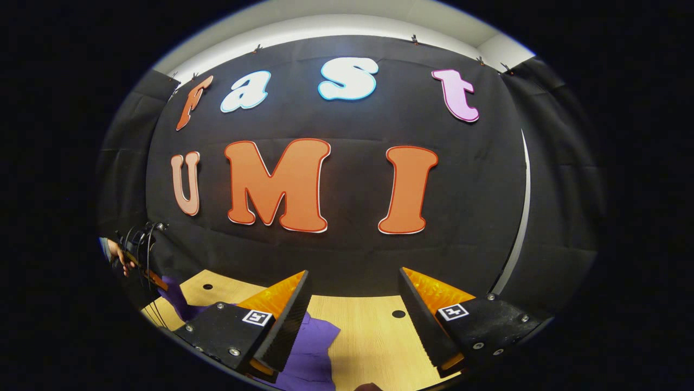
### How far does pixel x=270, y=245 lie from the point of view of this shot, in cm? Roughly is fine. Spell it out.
fifty-two centimetres

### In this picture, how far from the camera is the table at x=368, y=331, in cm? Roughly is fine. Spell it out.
forty-two centimetres

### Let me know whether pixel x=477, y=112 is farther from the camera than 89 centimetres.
no

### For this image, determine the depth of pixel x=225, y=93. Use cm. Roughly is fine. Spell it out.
forty centimetres

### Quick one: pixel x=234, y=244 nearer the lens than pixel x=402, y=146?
no

